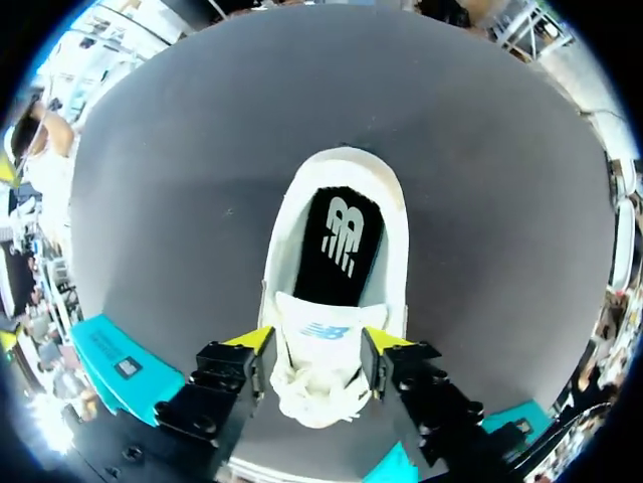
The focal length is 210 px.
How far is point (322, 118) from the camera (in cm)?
19.2
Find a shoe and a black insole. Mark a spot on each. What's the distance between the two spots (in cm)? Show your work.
Shoe: at (338, 251), depth ≈ 16.7 cm
Black insole: at (345, 225), depth ≈ 16.2 cm
Offset in the image plane ≈ 2.0 cm
Depth offset = 16.7 - 16.2 = 0.5 cm
Distance = √(offset in the image plane² + depth offset²) = √(2.0² + 0.5²) = 2.1 cm
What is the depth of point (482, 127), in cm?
16.3
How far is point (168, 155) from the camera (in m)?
0.224
